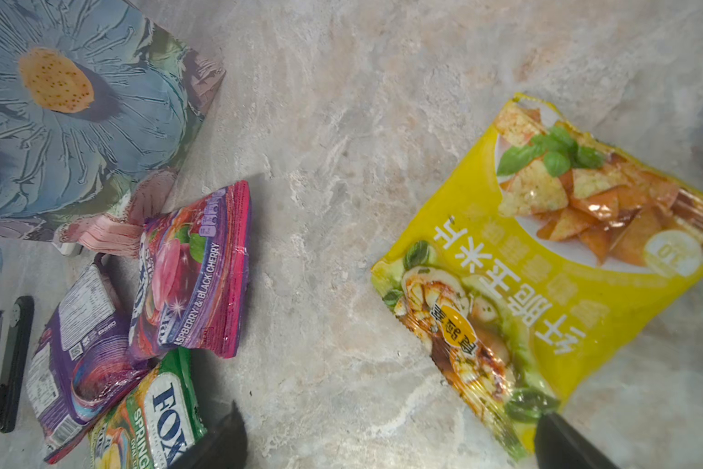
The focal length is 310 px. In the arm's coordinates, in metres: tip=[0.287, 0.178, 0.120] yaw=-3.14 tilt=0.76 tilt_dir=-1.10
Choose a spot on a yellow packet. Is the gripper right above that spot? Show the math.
Yellow packet: pixel (557, 241)
Where the gripper would land: (451, 378)
Gap right in the picture: about 0.060 m
Gap up in the picture: about 0.068 m
Picture right, in the arm's axes = (cos(yaw), sin(yaw)) = (cos(-3.14), sin(-3.14)) = (-1.000, -0.002)
Picture up, in the arm's axes = (-sin(yaw), cos(yaw)) = (0.002, -1.000)
Move = gap right * picture right + gap up * picture up = 0.060 * (-1.000, -0.002) + 0.068 * (0.002, -1.000) = (-0.060, -0.068) m
New position = tip + move = (0.287, 0.178) + (-0.060, -0.068) = (0.227, 0.110) m
Distance to move = sqrt((-0.060)^2 + (-0.068)^2) = 0.091 m
Lined up (within 0.02 m)? 0.091 >= 0.02, so no
